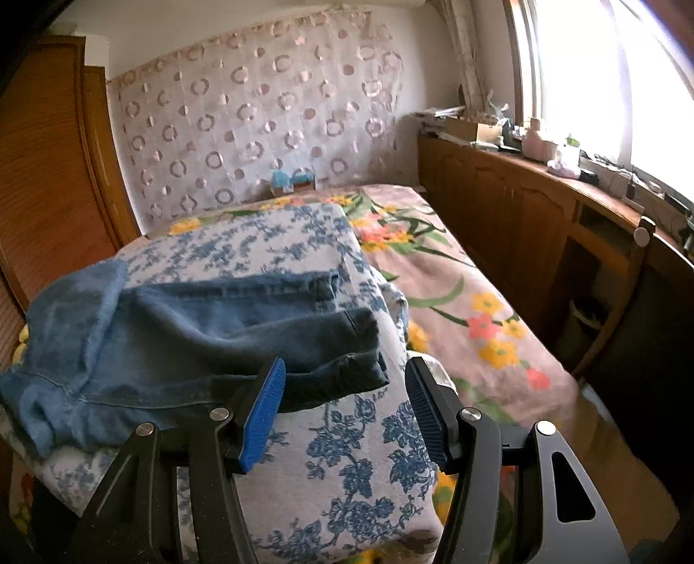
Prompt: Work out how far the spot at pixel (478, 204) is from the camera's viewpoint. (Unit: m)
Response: 1.41 m.

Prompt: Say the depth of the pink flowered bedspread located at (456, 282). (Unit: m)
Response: 0.75 m.

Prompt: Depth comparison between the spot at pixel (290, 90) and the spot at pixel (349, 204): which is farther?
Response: The spot at pixel (290, 90).

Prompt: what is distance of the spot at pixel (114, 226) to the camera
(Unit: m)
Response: 1.01 m.

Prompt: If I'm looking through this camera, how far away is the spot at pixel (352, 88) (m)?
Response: 1.55 m.

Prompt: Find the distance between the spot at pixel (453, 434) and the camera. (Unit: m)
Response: 0.07 m.

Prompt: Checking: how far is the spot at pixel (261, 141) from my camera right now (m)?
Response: 1.72 m.

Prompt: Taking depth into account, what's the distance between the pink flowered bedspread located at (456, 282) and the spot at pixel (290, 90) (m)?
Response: 1.76 m.

